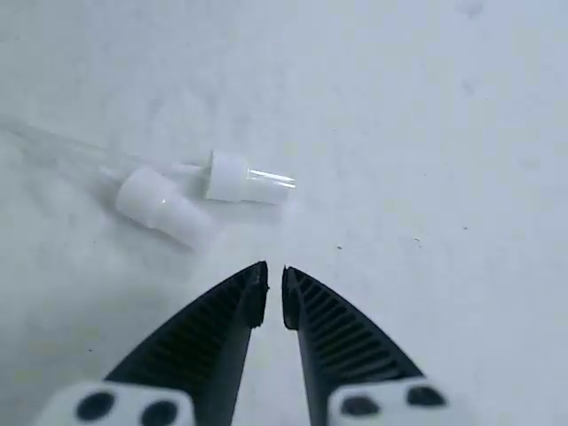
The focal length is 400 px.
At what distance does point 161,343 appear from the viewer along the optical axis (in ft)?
0.313

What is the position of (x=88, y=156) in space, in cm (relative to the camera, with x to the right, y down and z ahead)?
(-10.7, -3.0, 21.0)

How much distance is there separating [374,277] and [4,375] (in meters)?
0.174

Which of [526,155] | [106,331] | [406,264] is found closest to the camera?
[106,331]

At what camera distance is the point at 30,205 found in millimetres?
191

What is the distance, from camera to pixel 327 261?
217 millimetres

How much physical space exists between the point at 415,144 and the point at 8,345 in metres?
0.248

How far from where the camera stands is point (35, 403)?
0.160 meters

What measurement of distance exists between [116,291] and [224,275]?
0.050 metres

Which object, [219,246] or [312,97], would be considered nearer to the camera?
[219,246]

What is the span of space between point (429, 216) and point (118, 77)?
0.205 meters

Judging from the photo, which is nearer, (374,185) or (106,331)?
(106,331)

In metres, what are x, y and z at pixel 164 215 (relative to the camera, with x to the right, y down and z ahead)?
(-0.060, 0.001, 0.187)

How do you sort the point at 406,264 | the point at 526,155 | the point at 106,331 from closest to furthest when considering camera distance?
the point at 106,331
the point at 406,264
the point at 526,155

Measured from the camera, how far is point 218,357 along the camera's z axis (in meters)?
0.093

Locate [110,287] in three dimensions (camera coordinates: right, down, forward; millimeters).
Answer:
(-85, 34, 186)

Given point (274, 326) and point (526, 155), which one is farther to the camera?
point (526, 155)

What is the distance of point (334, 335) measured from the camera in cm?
10.3

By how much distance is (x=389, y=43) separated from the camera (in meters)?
0.310

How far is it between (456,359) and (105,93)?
245 mm

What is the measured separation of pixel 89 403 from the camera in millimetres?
72

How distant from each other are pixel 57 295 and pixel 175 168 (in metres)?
0.084

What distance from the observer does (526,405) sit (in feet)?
0.712
